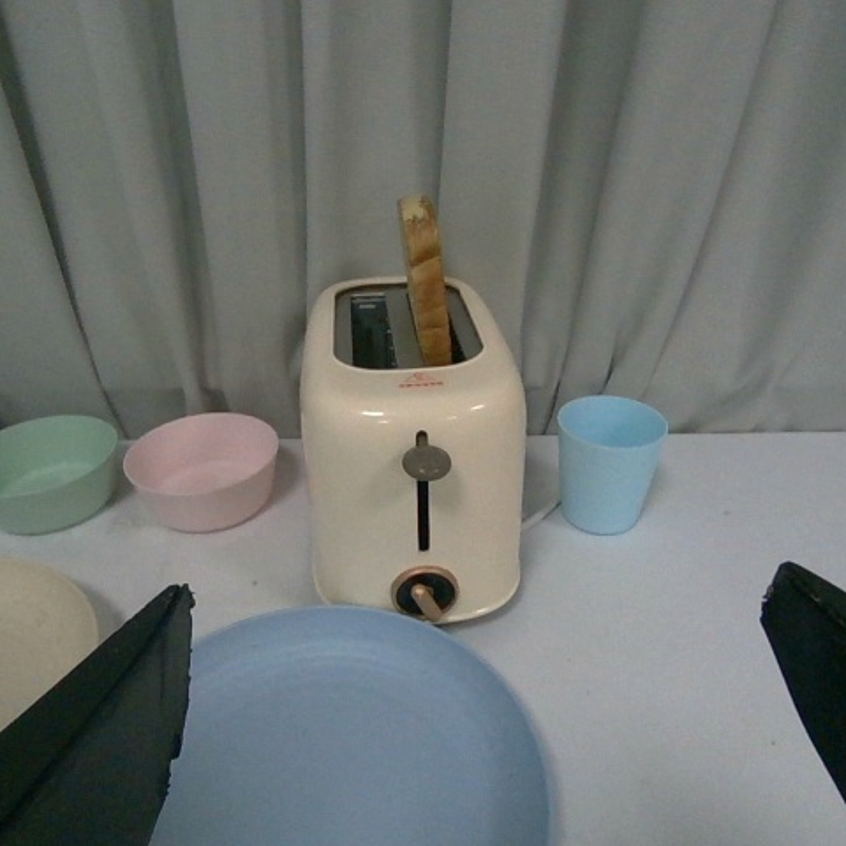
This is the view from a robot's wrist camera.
How far ahead, along the approach direction, is the light blue plate near (344, 727) from the gripper fingers? I need it in cm. Number only.
Answer: 16.7
Robot, is the light blue cup near (623, 450) under 20 centimetres from your finger tips? True or false?
Answer: False.
How much more forward travel do the fingers need to be level with the toaster near (415, 448)? I need it in cm. Number only.
Answer: 22.6
Is the light blue plate near (344, 727) located at the right of the gripper, in this picture? True or false?
Answer: False.
how far is the light blue plate near (344, 727) off the gripper line vertically in the hand cam
I need it in cm. Number only. Count up as positive.
Answer: -25.2
